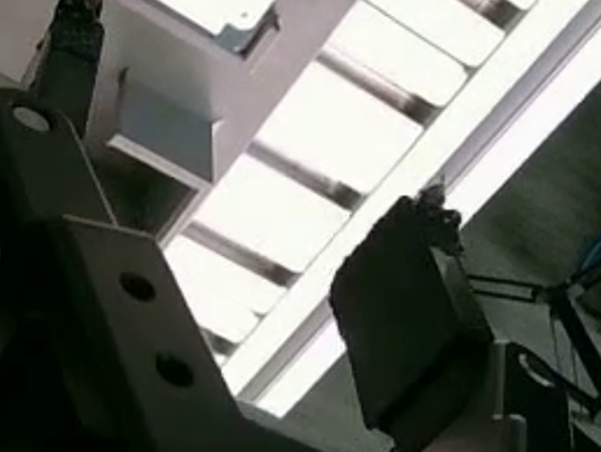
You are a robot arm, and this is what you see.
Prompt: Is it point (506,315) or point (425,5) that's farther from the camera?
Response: point (506,315)

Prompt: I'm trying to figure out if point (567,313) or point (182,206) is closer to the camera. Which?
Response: point (182,206)

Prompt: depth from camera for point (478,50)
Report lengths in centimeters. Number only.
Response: 31

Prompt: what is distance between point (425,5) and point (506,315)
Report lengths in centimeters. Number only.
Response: 114

